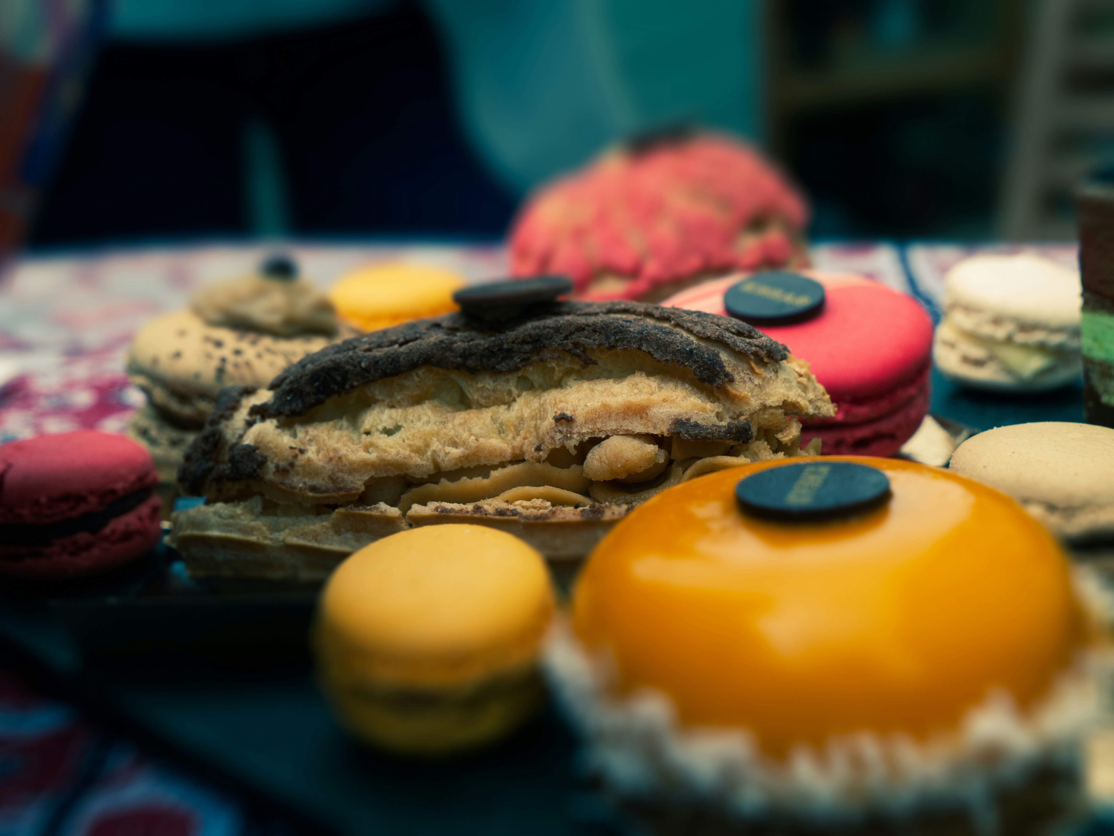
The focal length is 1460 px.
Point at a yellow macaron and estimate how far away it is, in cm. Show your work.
Pixel: (435, 638)
Opposite edges: (337, 711), (542, 558)
Apparent size = √((542 - 337)² + (711 - 558)²) = 256 px
Real size ≈ 4.0 cm
Depth = focal length × real size / apparent size = 1460 × 4.0 / 256 = 22.8 cm
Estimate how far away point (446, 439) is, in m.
0.272
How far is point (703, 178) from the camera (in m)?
0.407
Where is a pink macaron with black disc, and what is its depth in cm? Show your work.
Pixel: (840, 349)
Opposite edges: (735, 275), (927, 411)
Apparent size = √((927 - 735)² + (411 - 275)²) = 235 px
Real size ≈ 4.9 cm
Depth = focal length × real size / apparent size = 1460 × 4.9 / 235 = 30.4 cm
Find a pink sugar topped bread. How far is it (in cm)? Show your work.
Pixel: (662, 221)
Opposite edges: (510, 240), (802, 200)
Apparent size = √((802 - 510)² + (240 - 200)²) = 295 px
Real size ≈ 8.0 cm
Depth = focal length × real size / apparent size = 1460 × 8.0 / 295 = 39.6 cm
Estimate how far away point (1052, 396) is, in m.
0.348
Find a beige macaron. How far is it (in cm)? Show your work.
Pixel: (230, 340)
Opposite edges: (136, 384), (323, 295)
Apparent size = √((323 - 136)² + (384 - 295)²) = 207 px
Real size ≈ 4.8 cm
Depth = focal length × real size / apparent size = 1460 × 4.8 / 207 = 33.9 cm
